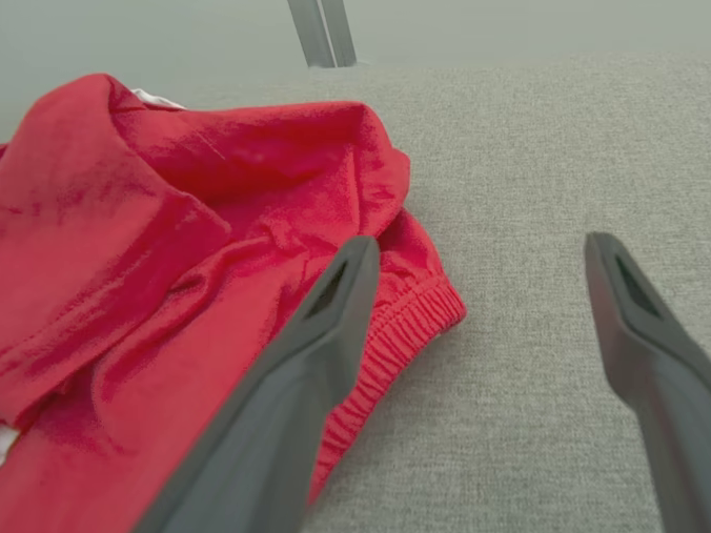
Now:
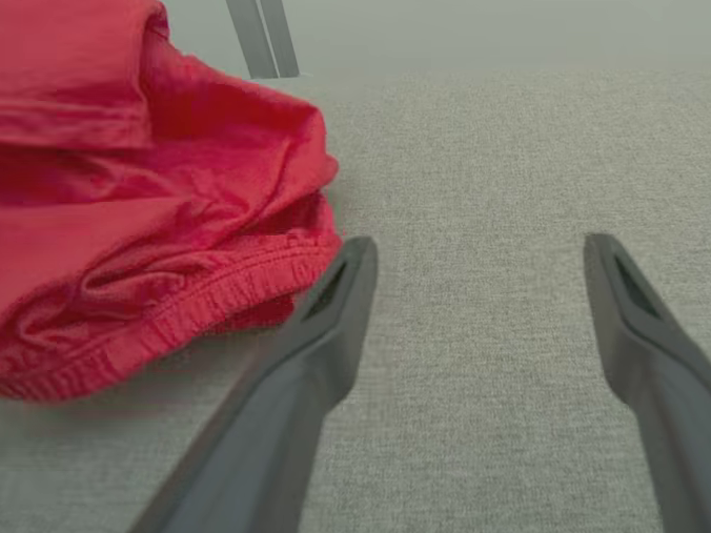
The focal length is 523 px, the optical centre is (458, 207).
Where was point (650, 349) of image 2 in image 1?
on the gripper
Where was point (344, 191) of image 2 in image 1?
[418, 201]
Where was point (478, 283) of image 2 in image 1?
[583, 319]
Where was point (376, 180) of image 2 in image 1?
[453, 187]
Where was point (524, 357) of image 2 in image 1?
hidden
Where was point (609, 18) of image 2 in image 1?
out of view
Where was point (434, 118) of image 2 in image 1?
[514, 113]
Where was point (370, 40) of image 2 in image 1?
[429, 24]
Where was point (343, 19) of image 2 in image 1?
[401, 2]
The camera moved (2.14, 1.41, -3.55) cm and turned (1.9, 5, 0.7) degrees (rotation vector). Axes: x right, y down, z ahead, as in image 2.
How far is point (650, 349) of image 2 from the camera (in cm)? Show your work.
Same point in image 1: it moves with the camera, so can't triangulate
Estimated depth ≈ 7.6 cm
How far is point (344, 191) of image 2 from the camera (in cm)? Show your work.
Same point in image 1: (418, 201)
Lens distortion: small
With the camera's turn undone = (418, 201) rotated by (-1.9, -5, -0.7) degrees = (372, 219)
Disparity in x = 372 - 344 = 28 px
Pixels from centre = 372 - 458 = -86 px
Depth = (focal length * move right - pixels from centre * move ahead) / disparity = (523 * 2.14 - (-86) * (-3.55)) / 28 = (1119.22 - 305.3) / 28 = 813.92 / 28 = 29.1 cm
